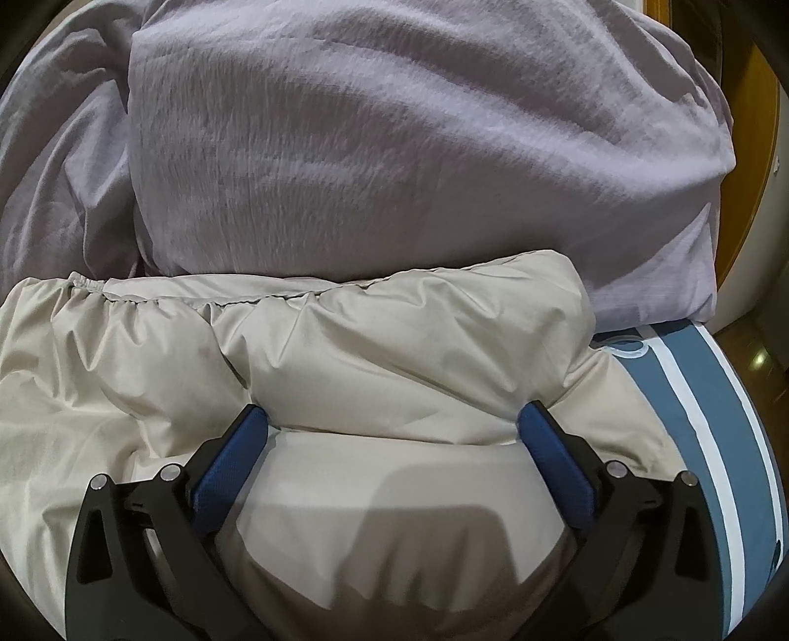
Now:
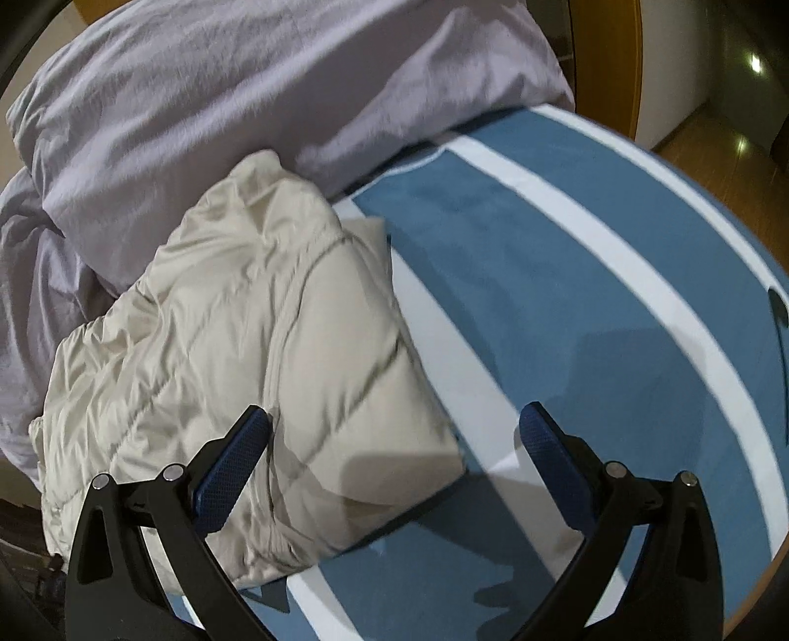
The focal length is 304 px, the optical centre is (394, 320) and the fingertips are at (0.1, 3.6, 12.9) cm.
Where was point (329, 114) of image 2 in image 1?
[616, 252]
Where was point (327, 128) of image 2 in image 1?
[608, 271]
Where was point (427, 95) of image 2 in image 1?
[672, 289]
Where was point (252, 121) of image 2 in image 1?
[590, 205]
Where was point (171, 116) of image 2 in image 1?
[494, 74]
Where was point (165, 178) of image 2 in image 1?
[421, 163]
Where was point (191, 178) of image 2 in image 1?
[454, 210]
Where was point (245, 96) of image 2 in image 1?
[596, 160]
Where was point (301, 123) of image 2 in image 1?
[599, 246]
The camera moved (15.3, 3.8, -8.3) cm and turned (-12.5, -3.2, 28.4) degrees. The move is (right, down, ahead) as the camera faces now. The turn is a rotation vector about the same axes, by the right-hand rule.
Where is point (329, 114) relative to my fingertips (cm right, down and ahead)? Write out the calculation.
Same point in image 1: (616, 252)
Lens distortion: too large to triangulate
Estimated depth ≈ 19.8 cm
Right of the camera ≈ -5.2 cm
Down from the camera ≈ -16.4 cm
From the fingertips = (right, down, depth) - fingertips = (-5.2, -16.4, 19.8) - (0.1, 3.6, 12.9) = (-5.3, -20.0, 6.9) cm
Between the fingers? no
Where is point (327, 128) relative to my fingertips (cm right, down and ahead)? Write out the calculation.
Same point in image 1: (608, 271)
Lens distortion: too large to triangulate
Estimated depth ≈ 20.6 cm
Right of the camera ≈ -5.4 cm
Down from the camera ≈ -15.5 cm
From the fingertips = (right, down, depth) - fingertips = (-5.4, -15.5, 20.6) - (0.1, 3.6, 12.9) = (-5.5, -19.1, 7.7) cm
Between the fingers? no
